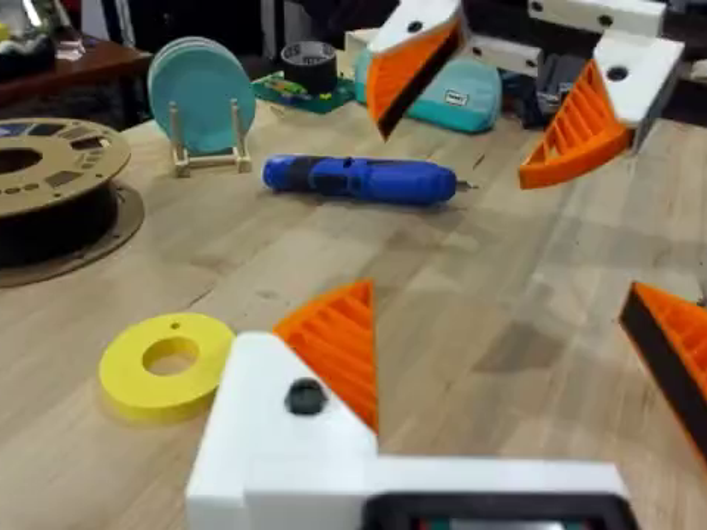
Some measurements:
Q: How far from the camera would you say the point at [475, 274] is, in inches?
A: 18.9
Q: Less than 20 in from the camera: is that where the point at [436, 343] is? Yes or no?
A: yes
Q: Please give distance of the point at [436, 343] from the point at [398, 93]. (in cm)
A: 18.6
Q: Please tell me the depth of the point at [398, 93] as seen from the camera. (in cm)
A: 32.8
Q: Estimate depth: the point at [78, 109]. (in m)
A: 2.452
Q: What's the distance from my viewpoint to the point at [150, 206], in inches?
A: 21.9
